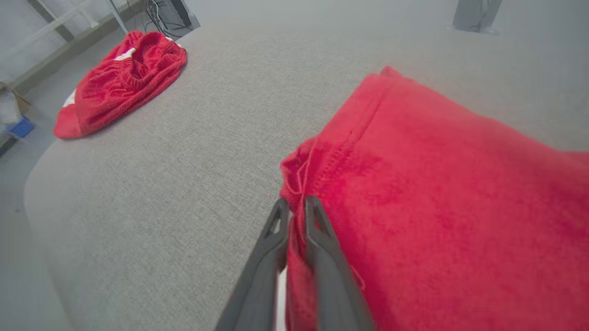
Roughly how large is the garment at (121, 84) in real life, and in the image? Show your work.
Physical size ≈ 20.3 cm
Edge pixels: (68, 138), (169, 38)
Size in the image = √((169 - 68)² + (138 - 38)²) = 142 px
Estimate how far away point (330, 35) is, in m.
0.286
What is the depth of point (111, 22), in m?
1.661
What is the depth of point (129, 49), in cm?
30.6
